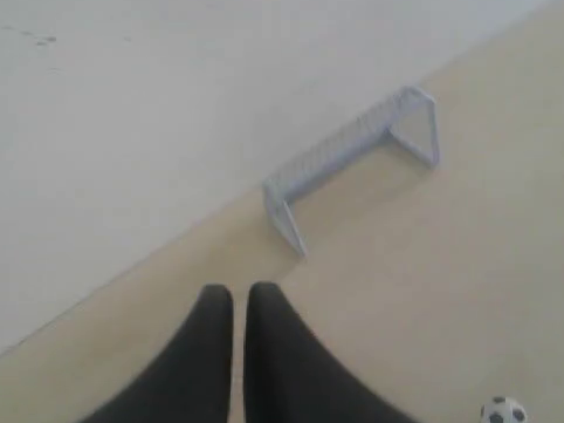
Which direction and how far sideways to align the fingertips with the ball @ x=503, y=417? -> Should be 20.9 cm right.
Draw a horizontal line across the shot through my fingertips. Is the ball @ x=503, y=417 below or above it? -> In the shot, the ball @ x=503, y=417 is below the fingertips.
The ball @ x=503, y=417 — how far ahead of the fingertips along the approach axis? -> Approximately 27.5 cm.
